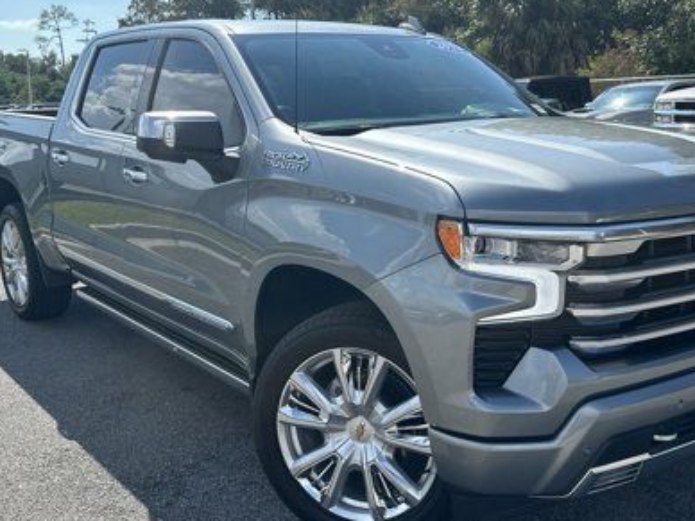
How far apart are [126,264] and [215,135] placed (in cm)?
137

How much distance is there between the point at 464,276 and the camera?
2.53 metres

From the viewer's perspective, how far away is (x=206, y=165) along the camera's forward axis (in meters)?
3.55

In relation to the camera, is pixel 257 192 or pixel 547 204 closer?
pixel 547 204

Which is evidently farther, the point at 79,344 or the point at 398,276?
the point at 79,344

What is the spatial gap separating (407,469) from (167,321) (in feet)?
5.35

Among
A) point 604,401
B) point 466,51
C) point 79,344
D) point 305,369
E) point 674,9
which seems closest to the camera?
point 604,401

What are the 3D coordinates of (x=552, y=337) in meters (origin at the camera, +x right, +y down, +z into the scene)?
(0.60, 0.23, 2.53)

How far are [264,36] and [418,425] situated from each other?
1.97 m

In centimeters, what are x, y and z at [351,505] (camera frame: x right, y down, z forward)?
(2, 87, 313)

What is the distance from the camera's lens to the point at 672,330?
2686mm

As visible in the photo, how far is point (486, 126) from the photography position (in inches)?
138

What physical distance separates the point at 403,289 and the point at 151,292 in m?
1.94

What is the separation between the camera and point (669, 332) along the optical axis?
268 cm

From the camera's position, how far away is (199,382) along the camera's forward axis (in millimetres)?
4877

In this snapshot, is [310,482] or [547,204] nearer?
[547,204]

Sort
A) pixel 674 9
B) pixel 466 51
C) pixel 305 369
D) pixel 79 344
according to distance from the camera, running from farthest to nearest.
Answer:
pixel 674 9 > pixel 79 344 > pixel 466 51 > pixel 305 369

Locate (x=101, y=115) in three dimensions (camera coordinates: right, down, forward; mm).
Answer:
(-1361, -806, 4859)

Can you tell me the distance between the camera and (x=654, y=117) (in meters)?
12.7

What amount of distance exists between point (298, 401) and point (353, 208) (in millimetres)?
785

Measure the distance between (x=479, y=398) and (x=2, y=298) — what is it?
549 cm

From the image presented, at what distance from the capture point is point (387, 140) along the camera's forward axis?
3141mm

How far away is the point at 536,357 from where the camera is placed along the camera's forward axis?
2.52 m
